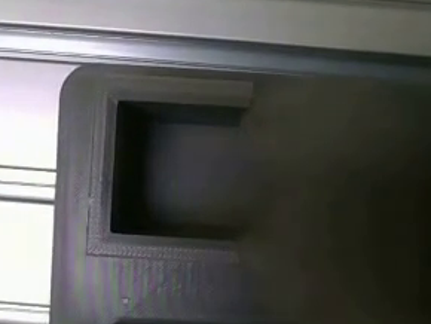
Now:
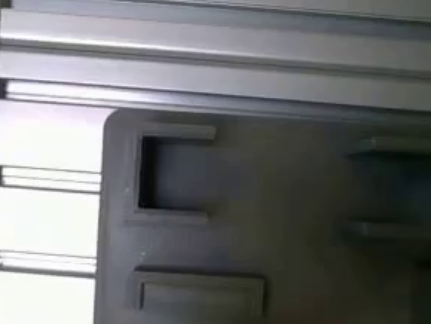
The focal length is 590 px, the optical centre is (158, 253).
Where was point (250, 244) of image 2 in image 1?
[298, 286]
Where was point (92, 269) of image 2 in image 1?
[44, 322]
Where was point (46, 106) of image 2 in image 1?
out of view
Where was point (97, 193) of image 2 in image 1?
[50, 203]
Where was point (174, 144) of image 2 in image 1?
[174, 123]
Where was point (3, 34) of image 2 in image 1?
out of view
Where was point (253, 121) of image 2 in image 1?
[305, 84]
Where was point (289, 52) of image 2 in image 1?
out of view
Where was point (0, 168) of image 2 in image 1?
out of view
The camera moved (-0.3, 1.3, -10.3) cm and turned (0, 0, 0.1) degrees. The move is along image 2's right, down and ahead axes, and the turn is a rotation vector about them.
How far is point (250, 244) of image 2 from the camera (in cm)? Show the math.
Same point in image 1: (298, 286)
Lens distortion: small
Without the rotation = (298, 286) rotated by (0, 0, -0.1) degrees = (298, 286)
Disparity in x = 298 - 250 = 48 px
Pixels from centre = 298 - 158 = 140 px
Depth = (focal length · move right - pixels from centre · move ahead) / disparity = (590 · (-0.3) - 140 · (-10.3)) / 48 = (-177 - (-1442)) / 48 = 1265 / 48 = 26.4 cm
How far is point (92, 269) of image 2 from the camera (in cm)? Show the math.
Same point in image 1: (44, 322)
Lens distortion: small
Without the rotation = (44, 322) rotated by (0, 0, -0.1) degrees = (44, 322)
Disparity in y = 322 - 269 = 53 px
Pixels from centre = 322 - 253 = 69 px
Depth = (focal length · move down - pixels from centre · move ahead) / disparity = (590 · 1.3 - 69 · (-10.3)) / 53 = (767 - (-710.7)) / 53 = 1477.7 / 53 = 27.9 cm
